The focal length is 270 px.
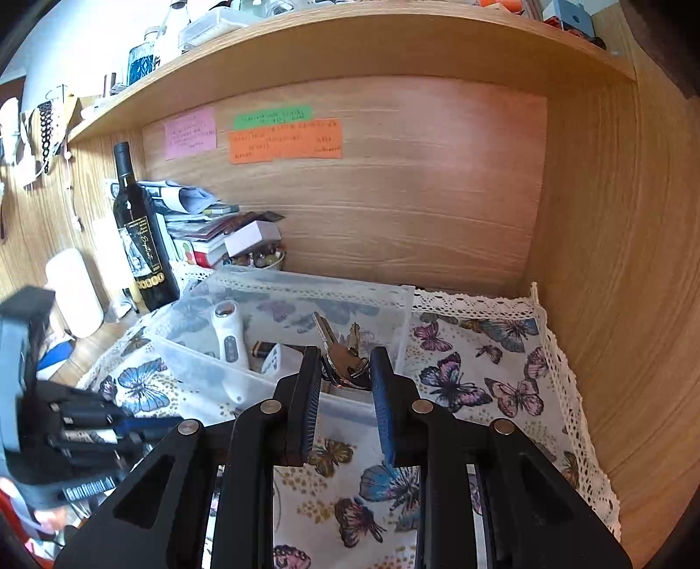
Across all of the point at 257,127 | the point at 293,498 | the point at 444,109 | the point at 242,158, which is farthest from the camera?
the point at 242,158

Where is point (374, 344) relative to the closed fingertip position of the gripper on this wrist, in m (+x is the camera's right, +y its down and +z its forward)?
(0.036, 0.029, 0.187)

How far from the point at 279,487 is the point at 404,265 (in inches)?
14.49

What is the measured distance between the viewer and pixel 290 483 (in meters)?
0.173

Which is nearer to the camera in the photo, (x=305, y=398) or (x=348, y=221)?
(x=305, y=398)

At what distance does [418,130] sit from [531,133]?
17.6 centimetres

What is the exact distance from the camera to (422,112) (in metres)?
0.309

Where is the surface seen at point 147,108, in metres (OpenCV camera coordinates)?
(-0.330, -0.305, 0.285)

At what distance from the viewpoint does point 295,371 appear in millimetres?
232

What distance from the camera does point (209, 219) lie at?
0.376 metres

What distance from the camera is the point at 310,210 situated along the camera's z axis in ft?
1.421

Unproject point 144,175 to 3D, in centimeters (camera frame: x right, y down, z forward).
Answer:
(-46.3, -26.6, 46.0)

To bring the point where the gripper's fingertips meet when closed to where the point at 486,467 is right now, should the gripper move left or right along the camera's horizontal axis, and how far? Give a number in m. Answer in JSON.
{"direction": "right", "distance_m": 0.039}

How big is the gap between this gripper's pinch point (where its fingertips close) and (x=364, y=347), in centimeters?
18.6

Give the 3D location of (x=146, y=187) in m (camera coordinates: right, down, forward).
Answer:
(-0.321, -0.167, 0.330)

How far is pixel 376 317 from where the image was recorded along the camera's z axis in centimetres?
35.9

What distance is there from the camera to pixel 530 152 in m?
0.287

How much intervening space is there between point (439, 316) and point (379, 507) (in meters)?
0.259

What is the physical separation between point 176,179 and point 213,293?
0.929 feet

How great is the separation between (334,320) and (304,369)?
0.263 m

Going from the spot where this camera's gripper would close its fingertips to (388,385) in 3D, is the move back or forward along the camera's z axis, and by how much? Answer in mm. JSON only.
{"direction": "back", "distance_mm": 38}

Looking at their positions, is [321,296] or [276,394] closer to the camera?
[276,394]

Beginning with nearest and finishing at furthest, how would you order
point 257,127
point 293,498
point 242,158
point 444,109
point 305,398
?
point 305,398, point 293,498, point 444,109, point 257,127, point 242,158

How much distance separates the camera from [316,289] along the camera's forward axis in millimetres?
399

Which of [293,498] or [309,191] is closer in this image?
[293,498]

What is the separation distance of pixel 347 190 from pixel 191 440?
399 millimetres

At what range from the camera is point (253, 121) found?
0.369 meters
